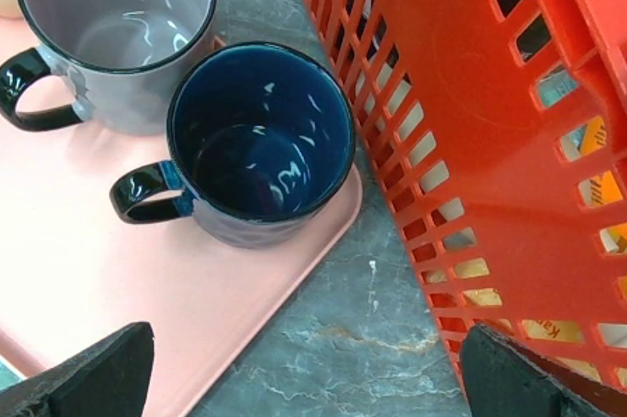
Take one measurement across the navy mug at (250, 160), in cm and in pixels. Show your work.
Physical size: about 8.3 cm
Edges: (169, 108), (321, 207)
Size in pixels = sqrt((321 - 169)^2 + (207 - 108)^2) = 181 px
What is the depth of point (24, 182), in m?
0.313
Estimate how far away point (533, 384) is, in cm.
10.2
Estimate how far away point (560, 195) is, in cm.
17.4
